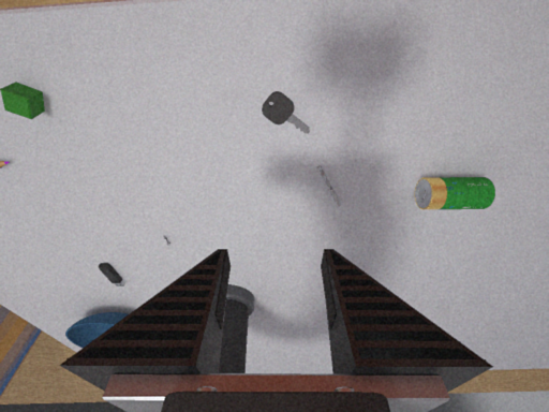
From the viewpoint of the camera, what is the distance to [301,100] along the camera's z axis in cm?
21.9

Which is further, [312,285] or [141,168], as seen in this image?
[312,285]

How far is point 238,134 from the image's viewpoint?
0.786 ft

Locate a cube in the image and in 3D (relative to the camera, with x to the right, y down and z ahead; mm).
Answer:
(23, 100), at (-192, -81, 199)

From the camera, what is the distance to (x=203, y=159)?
0.843 ft

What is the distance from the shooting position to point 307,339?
564 millimetres

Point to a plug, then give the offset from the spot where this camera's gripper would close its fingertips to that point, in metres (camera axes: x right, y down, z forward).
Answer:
[110, 274], offset (-0.234, 0.075, 0.262)

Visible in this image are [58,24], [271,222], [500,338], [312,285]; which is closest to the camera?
[58,24]

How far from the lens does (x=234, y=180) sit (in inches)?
10.82

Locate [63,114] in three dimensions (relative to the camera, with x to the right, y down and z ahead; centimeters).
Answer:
(-18.2, -7.9, 22.5)

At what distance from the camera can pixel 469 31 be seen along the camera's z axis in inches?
7.36

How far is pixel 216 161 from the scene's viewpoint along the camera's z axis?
25.9cm

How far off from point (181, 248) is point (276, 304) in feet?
0.661

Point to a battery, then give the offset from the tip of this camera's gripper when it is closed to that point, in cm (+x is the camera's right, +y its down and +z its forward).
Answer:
[454, 193], offset (17.2, -3.4, 13.9)

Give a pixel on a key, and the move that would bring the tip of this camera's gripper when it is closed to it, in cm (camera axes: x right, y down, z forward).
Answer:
(282, 111), offset (0.6, -10.3, 10.9)

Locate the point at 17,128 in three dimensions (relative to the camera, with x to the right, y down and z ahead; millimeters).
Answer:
(-229, -69, 233)

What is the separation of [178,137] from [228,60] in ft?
0.274

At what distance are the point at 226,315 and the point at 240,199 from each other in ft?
0.639

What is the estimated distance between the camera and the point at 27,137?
0.240 metres

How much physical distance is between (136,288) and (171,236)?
0.498 ft

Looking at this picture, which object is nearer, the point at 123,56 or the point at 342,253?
the point at 123,56
